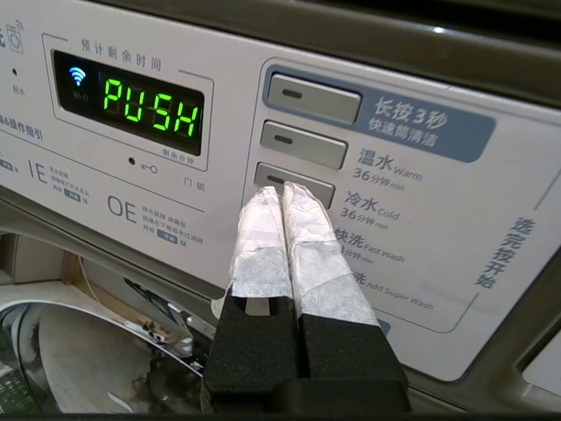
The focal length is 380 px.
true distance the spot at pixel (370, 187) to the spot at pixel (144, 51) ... 11.9 cm
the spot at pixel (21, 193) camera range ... 24.0 cm
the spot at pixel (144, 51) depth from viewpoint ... 16.9 cm
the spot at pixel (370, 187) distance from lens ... 16.3 cm
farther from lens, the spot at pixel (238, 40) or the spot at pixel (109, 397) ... The spot at pixel (109, 397)
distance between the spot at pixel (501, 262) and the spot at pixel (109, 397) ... 58.2 cm
